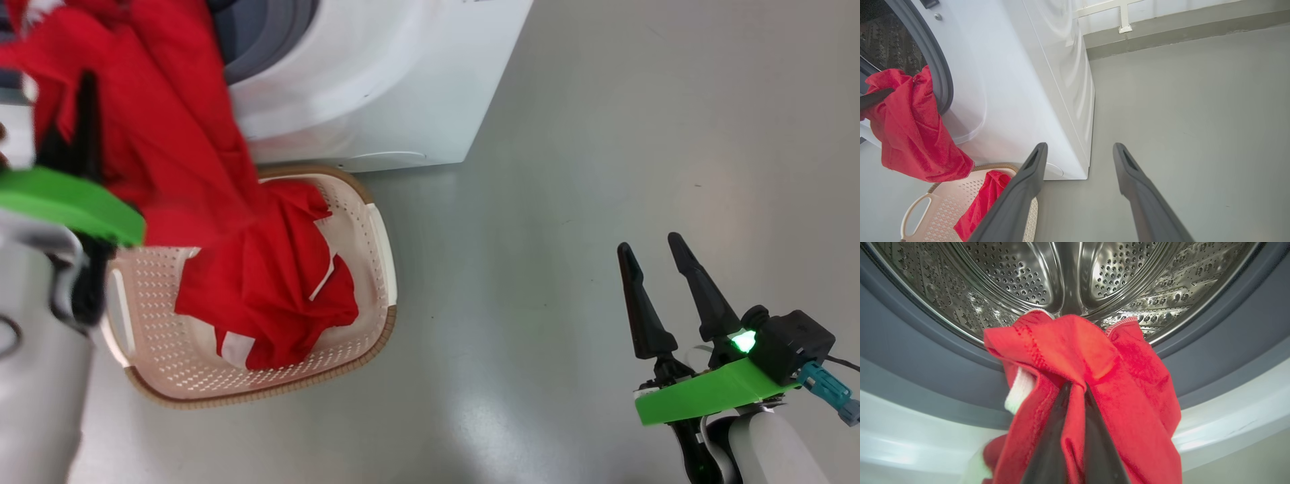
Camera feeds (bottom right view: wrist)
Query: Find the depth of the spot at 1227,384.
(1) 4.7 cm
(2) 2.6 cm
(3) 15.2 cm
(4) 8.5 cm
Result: (3)
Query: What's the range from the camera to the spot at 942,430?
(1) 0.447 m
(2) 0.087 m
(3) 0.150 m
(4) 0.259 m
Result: (3)
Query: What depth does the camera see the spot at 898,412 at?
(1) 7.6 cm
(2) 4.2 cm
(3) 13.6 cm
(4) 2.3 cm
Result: (3)
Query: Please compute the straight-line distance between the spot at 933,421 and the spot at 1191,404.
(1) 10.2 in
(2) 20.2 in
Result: (1)
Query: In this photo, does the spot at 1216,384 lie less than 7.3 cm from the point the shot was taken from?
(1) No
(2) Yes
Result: (1)
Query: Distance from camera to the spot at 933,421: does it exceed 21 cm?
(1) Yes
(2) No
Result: (2)
